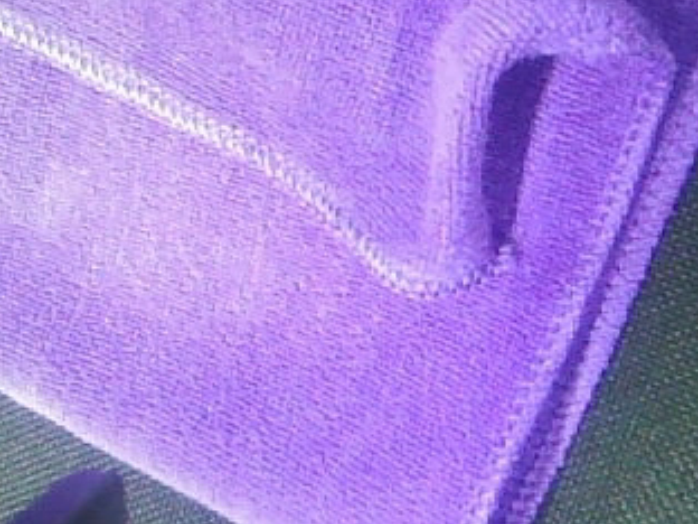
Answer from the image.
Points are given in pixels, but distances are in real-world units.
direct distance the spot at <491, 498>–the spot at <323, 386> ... 36 mm
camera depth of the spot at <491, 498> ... 199 mm
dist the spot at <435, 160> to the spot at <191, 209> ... 48 mm
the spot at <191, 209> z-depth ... 204 mm
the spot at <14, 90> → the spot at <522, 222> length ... 96 mm
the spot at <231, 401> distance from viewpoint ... 213 mm
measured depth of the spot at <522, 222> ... 184 mm
